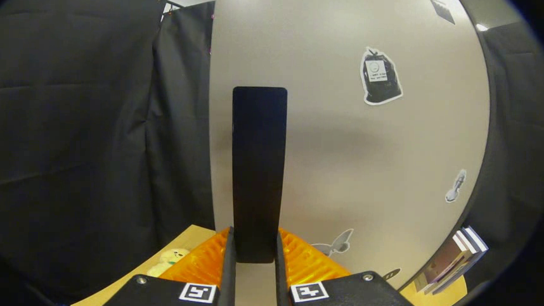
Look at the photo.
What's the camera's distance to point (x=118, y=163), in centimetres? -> 85.6cm.
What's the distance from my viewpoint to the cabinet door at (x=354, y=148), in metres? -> 0.157m.
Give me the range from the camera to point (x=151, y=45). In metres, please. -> 0.981m.
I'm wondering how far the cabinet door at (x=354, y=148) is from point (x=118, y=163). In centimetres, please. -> 110.3cm.
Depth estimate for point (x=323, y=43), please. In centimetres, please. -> 14.6cm.
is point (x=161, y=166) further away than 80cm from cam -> Yes.
